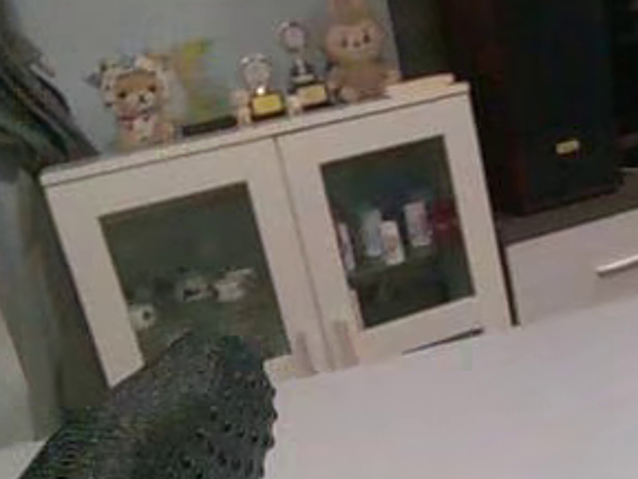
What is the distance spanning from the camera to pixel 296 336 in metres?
1.366

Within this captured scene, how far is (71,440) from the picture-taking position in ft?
0.249

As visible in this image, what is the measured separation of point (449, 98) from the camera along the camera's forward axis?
138.1 centimetres

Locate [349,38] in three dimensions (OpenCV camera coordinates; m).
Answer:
(0.057, -0.339, 1.557)

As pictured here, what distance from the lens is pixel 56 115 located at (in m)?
1.492

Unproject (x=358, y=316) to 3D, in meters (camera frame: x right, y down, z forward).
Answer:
(0.064, 0.121, 1.392)

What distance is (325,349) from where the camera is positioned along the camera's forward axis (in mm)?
1371

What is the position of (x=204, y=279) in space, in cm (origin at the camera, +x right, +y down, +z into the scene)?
(-16.1, 6.0, 134.7)

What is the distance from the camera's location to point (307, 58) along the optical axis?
1.588 meters

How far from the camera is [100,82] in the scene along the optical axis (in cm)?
147.1

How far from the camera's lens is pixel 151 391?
0.084 m

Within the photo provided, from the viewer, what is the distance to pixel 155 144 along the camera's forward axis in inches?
57.52
